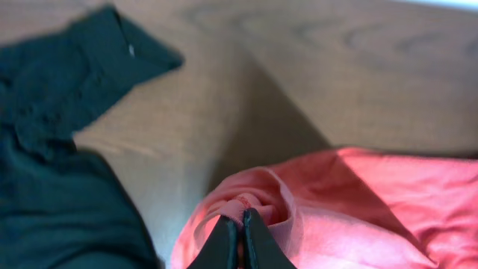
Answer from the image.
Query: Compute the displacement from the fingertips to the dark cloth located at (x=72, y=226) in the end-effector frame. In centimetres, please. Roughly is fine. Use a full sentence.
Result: To land the fingertips on the dark cloth located at (x=72, y=226), translate the gripper 25 cm left, 21 cm down and 19 cm forward.
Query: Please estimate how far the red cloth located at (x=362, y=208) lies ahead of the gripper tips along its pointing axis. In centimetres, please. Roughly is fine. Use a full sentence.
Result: In the pointing direction, the distance still to close between the jaws and the red cloth located at (x=362, y=208) is 21 cm.
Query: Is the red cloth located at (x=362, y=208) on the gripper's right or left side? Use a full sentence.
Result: Measured against the claw, the red cloth located at (x=362, y=208) lies right.
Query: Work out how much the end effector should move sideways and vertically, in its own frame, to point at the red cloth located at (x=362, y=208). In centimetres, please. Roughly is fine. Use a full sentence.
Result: In the gripper's frame, pointing the fingers straight at the red cloth located at (x=362, y=208) calls for a shift of 19 cm right and 19 cm down.
